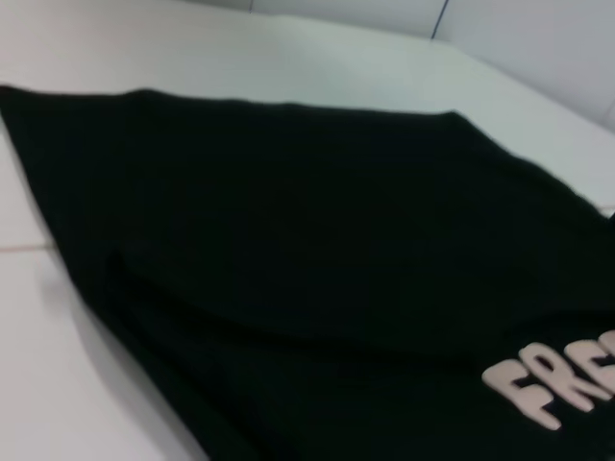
> Which one's nearer, point (218, 232) or point (47, 90)?
point (218, 232)
> Which one's nearer, point (399, 327) or point (518, 139)?
point (399, 327)
> Which one's nearer, point (260, 205) or point (407, 122)?
point (260, 205)
> How far off is point (361, 174) from whoever took this picture in cm? Roughly is fine. Leave out the unit.
51
